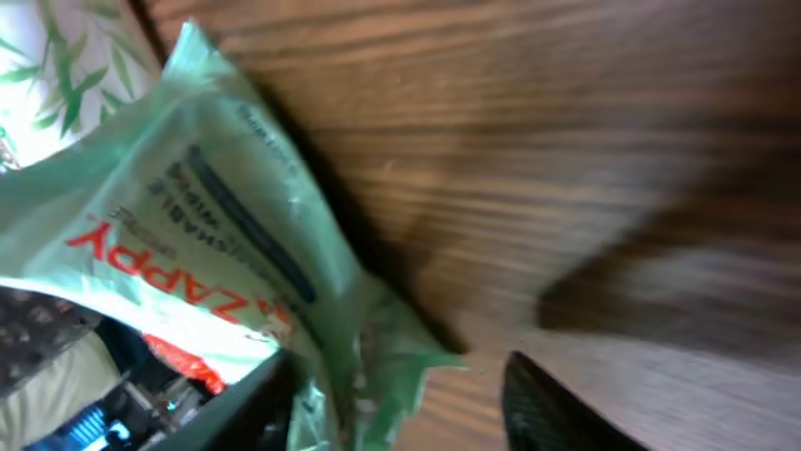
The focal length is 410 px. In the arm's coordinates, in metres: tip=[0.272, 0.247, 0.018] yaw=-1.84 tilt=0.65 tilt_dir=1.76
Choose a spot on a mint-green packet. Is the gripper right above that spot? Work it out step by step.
Mint-green packet: pixel (168, 224)
Spot straight below the gripper: (454, 295)
Error right in the picture ≈ -0.058 m
Error up in the picture ≈ 0.026 m
Picture right, in the arm's axes = (cos(yaw), sin(yaw)) = (cos(-1.84), sin(-1.84)) = (-0.266, -0.964)
Picture up, in the arm's axes = (-sin(yaw), cos(yaw)) = (0.964, -0.266)
Move = error right × picture right + error up × picture up = -0.058 × (-0.266, -0.964) + 0.026 × (0.964, -0.266) = (0.040, 0.049) m
Goal = tip + move = (0.272, 0.247) + (0.040, 0.049) = (0.312, 0.296) m
Length of the move = √(0.040² + 0.049²) = 0.063 m
Lined up (within 0.02 m)? 0.063 ≥ 0.02, so no
